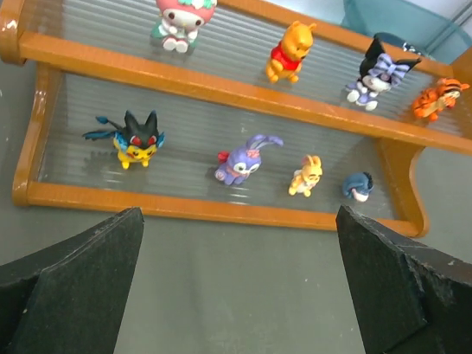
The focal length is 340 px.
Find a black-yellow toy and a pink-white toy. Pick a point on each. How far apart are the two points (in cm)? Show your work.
Black-yellow toy: pixel (133, 138), depth ≈ 31.2 cm
Pink-white toy: pixel (182, 3), depth ≈ 23.1 cm
Offset across the image ≈ 10.3 cm
Depth offset = 31.2 - 23.1 = 8.1 cm
Total distance = √(offset across the image² + depth offset²) = √(10.3² + 8.1²) = 13.1 cm
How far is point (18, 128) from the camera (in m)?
0.346
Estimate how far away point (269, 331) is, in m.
0.340
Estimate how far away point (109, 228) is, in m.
0.117
